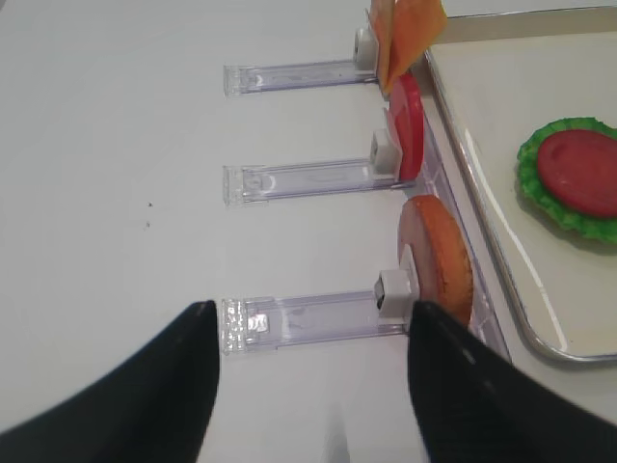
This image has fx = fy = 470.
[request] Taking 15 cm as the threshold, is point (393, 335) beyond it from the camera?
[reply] yes
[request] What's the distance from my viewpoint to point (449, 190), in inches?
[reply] Maybe 14.5 in.
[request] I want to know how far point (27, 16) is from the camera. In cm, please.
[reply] 55.1 cm from the camera.
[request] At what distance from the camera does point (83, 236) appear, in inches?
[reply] Its depth is about 15.1 in.
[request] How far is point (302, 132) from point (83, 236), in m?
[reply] I get 0.205 m.
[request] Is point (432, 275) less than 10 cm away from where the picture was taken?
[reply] no
